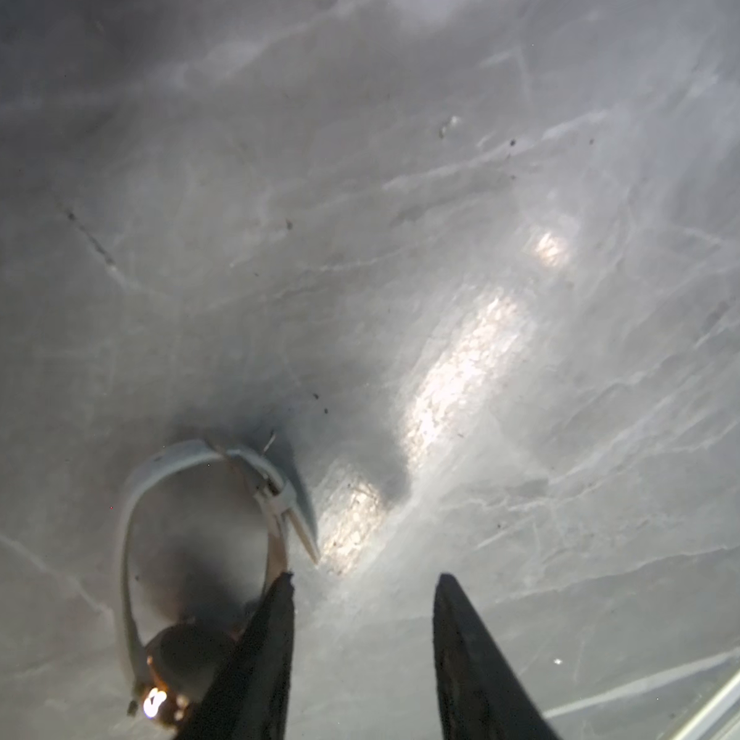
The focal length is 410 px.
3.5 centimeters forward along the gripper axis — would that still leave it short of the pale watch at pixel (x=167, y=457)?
no
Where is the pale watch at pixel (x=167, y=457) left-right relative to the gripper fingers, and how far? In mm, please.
left by 49 millimeters
